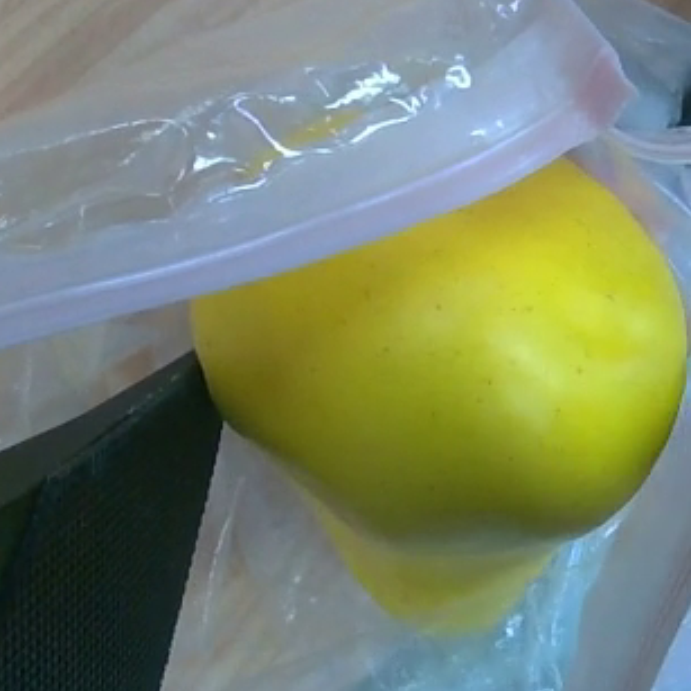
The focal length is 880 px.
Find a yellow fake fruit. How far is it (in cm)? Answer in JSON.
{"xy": [464, 381], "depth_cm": 11.3}
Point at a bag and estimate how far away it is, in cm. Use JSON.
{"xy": [50, 190], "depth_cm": 15.3}
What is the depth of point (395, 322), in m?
0.114
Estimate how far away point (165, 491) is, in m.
0.121
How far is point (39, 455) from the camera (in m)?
0.098
